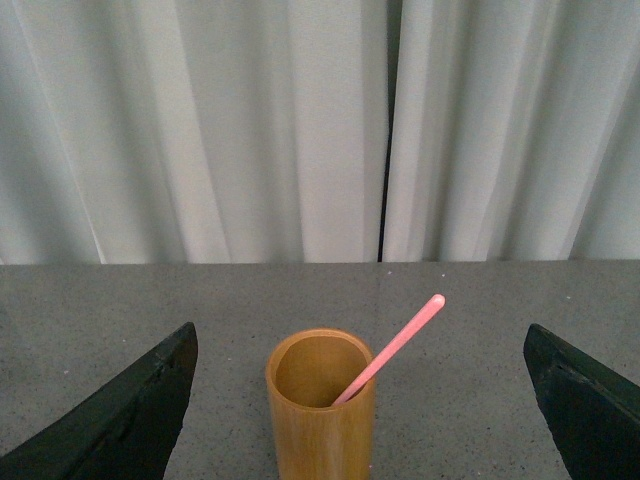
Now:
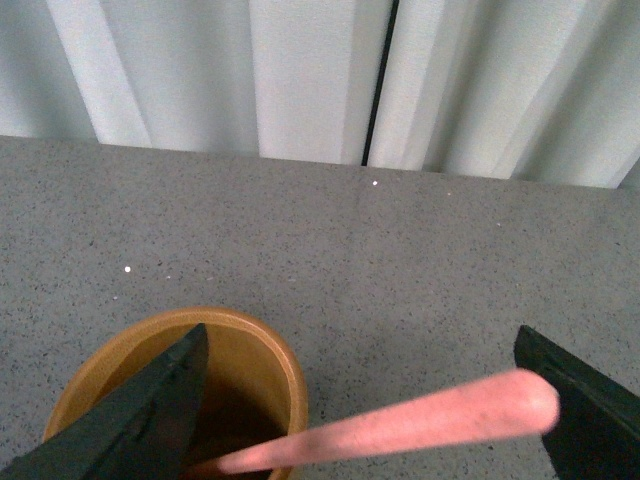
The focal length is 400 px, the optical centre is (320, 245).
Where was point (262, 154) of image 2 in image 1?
[307, 261]
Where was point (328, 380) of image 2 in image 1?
[376, 396]
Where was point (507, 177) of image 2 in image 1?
[484, 260]
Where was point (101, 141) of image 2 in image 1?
[195, 262]
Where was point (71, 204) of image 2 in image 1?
[185, 304]
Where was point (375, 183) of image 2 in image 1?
[390, 273]
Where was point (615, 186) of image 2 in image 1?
[565, 258]
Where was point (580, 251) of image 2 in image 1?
[541, 305]
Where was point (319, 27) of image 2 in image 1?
[343, 179]
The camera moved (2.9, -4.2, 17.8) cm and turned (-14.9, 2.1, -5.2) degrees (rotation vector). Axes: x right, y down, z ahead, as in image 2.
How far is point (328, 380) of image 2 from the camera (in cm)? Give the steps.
In image 1: (376, 396)
Lens distortion: small
With the camera's turn undone = (376, 396) rotated by (14.9, -2.1, 5.2) degrees = (350, 289)
Disparity in y = 289 − 380 = -91 px
Pixels from centre = 289 − 245 = 44 px
Depth = (focal length × move down − pixels from centre × move ahead) ÷ disparity = (400 × (-4.2) − 44 × 17.8) ÷ (-91) = (-1680 − 783.2) ÷ (-91) = -2463.2 ÷ (-91) = 27.1 cm
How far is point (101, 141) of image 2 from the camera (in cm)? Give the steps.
In image 1: (195, 262)
Lens distortion: small
With the camera's turn undone = (195, 262) rotated by (14.9, -2.1, 5.2) degrees = (179, 144)
Disparity in x = 179 − 101 = 78 px
Pixels from centre = 179 − 320 = -141 px
Depth = (focal length × move right − pixels from centre × move ahead) ÷ disparity = (400 × 2.9 − (-141) × 17.8) ÷ 78 = (1160 − (-2509.8)) ÷ 78 = 3669.8 ÷ 78 = 47.0 cm
